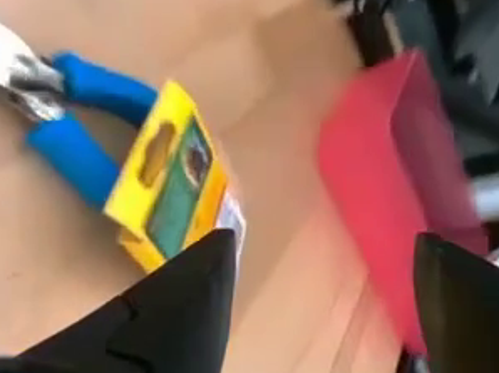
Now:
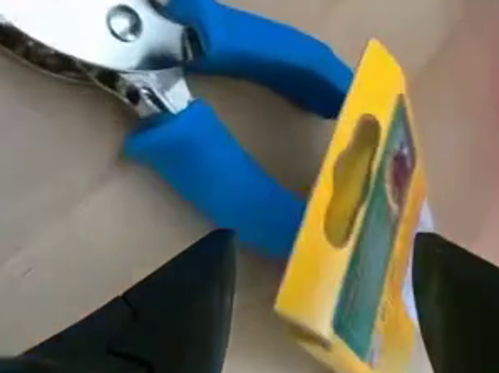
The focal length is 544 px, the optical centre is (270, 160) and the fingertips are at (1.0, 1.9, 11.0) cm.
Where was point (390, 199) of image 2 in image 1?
[189, 176]
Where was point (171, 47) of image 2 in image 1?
[53, 84]
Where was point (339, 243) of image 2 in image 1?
[146, 186]
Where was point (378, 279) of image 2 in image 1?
[183, 222]
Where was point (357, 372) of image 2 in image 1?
[153, 260]
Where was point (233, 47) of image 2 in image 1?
[92, 87]
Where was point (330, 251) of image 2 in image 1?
[141, 189]
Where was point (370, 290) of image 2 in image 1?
[176, 225]
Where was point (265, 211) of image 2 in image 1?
[109, 179]
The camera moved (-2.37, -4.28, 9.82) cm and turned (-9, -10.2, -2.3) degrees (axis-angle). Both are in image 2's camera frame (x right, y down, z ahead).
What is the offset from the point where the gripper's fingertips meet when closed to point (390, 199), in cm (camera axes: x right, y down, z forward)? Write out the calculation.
Match in image 1: (189, 176)
Lens distortion: small
Without the rotation = (189, 176) rotated by (9, 10.2, 2.3) degrees = (288, 89)
Shift in y = 89 - 199 = -110 px
Pixels from centre = 89 - 160 = -71 px
Depth = (focal length * move down - pixels from centre * move ahead) / shift = (544 * (-4.28) - (-71) * 9.82) / (-110) = (-2328.32 - (-697.22)) / (-110) = -1631.1 / (-110) = 14.8 cm
Right of the camera = (x - centre x) * depth / focal length = (390 - 270) * 14.8 / 544 = 3.3 cm
Down from the camera = (y - centre y) * depth / focal length = (199 - 160) * 14.8 / 544 = 1.1 cm
Offset = (right, down, depth) - fingertips = (3.3, 1.1, 14.8) - (1.0, 1.9, 11.0) = (2.3, -0.8, 3.8) cm
Between the fingers? no
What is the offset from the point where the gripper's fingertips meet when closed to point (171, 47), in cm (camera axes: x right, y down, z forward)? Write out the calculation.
Match in image 1: (53, 84)
Lens distortion: small
Without the rotation = (53, 84) rotated by (9, 10.2, 2.3) degrees = (158, -6)
Shift in y = -6 - 47 = -53 px
Pixels from centre = -6 - 160 = -166 px
Depth = (focal length * move down - pixels from centre * move ahead) / shift = (544 * (-4.28) - (-166) * 9.82) / (-53) = (-2328.32 - (-1630.12)) / (-53) = -698.2 / (-53) = 13.2 cm
Right of the camera = (x - centre x) * depth / focal length = (171 - 270) * 13.2 / 544 = -2.4 cm
Down from the camera = (y - centre y) * depth / focal length = (47 - 160) * 13.2 / 544 = -2.7 cm
Offset = (right, down, depth) - fingertips = (-2.4, -2.7, 13.2) - (1.0, 1.9, 11.0) = (-3.4, -4.6, 2.2) cm
Between the fingers? no
